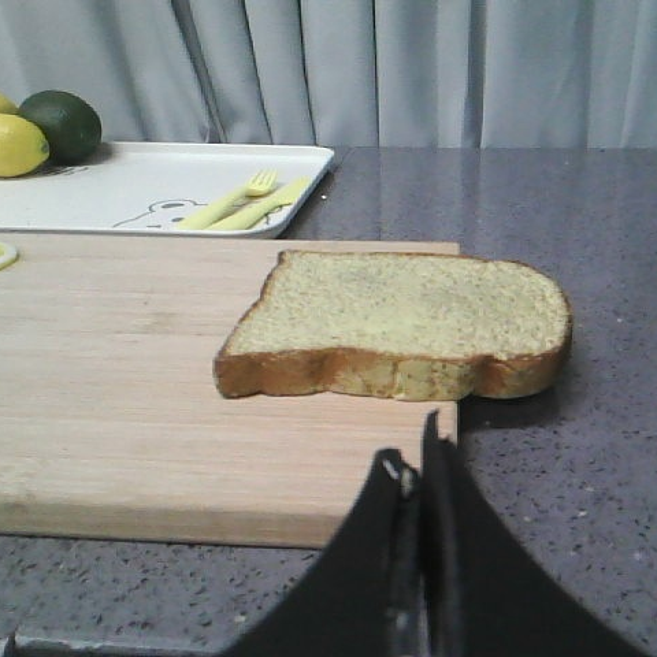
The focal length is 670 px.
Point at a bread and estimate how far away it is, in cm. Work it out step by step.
Location: (403, 327)
Endpoints: (239, 323), (572, 328)
Span in pixels = √((572 - 239)² + (328 - 323)²) = 333 px
Real span ≈ 13.9 cm
Distance from the camera = focal length · real span / span in pixels = 670 · 13.9 / 333 = 28.0 cm
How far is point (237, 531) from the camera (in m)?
0.21
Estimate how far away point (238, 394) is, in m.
0.26
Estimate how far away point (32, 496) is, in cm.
21.6
